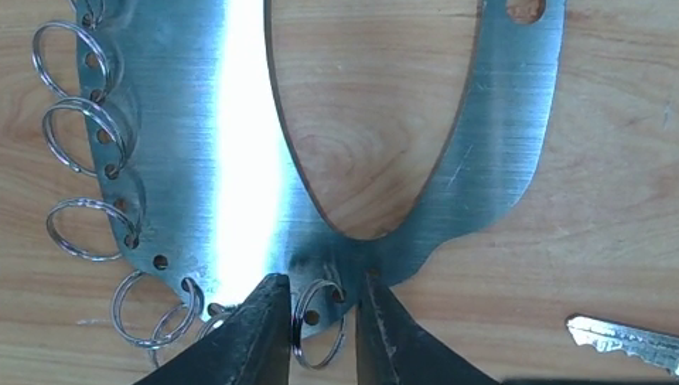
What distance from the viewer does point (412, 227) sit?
6.03 inches

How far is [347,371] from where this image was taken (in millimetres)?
162

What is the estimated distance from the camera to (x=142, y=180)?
0.16 metres

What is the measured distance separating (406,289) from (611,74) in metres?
0.07

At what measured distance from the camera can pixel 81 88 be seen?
0.522ft

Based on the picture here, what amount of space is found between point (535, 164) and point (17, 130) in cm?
13.6

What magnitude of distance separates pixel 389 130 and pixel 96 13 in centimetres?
8.1

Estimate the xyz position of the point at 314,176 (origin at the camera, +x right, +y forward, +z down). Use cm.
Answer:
(-0.6, 15.5, -0.4)

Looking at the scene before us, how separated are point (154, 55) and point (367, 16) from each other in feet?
0.18

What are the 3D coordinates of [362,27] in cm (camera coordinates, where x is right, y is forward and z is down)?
(0.6, 14.9, -4.0)

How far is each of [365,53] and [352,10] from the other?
11 mm

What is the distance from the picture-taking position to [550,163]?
5.83 inches

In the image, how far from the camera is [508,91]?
14.6 centimetres

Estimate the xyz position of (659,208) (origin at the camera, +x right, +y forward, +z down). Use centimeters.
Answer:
(7.7, 14.6, 0.4)

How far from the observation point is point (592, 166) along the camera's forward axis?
0.482ft

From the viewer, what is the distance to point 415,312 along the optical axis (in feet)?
0.52

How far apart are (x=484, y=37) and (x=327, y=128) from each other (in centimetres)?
4.3

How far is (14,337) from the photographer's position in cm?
17.2
